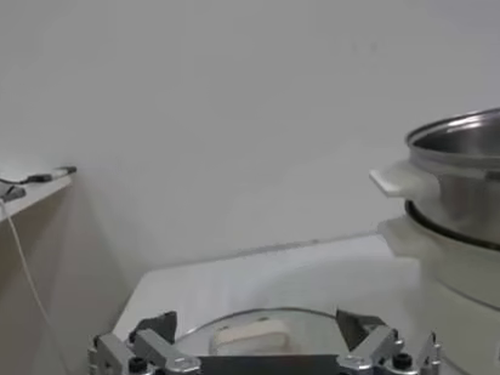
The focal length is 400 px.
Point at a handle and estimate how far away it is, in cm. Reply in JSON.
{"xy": [407, 182], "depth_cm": 35.3}
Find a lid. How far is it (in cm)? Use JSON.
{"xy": [279, 330], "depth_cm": 39.9}
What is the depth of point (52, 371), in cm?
87.8
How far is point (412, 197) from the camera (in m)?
0.351
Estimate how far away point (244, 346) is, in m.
0.397
